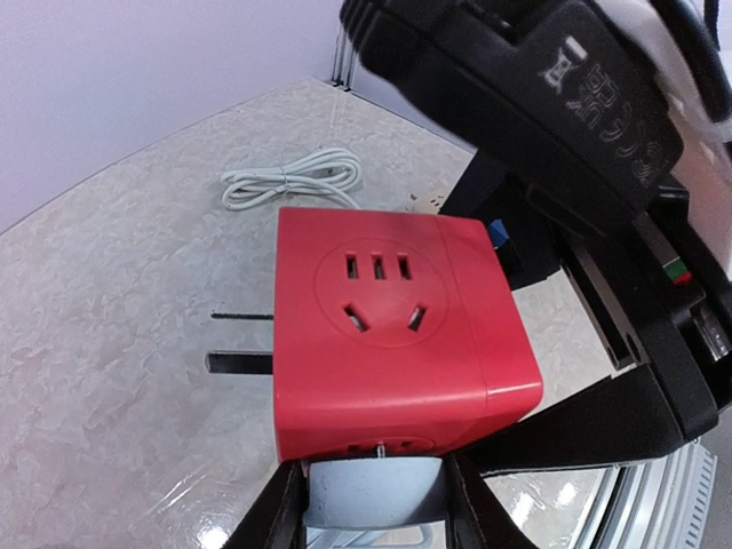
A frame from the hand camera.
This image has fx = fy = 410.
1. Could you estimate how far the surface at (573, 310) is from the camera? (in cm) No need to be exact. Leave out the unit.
44
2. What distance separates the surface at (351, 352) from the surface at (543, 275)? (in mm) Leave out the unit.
104
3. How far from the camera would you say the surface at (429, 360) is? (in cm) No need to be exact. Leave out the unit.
8
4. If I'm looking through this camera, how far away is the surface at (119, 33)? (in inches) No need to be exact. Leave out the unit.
15
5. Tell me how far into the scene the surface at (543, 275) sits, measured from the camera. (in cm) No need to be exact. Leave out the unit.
15
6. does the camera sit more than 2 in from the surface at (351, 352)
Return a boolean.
True
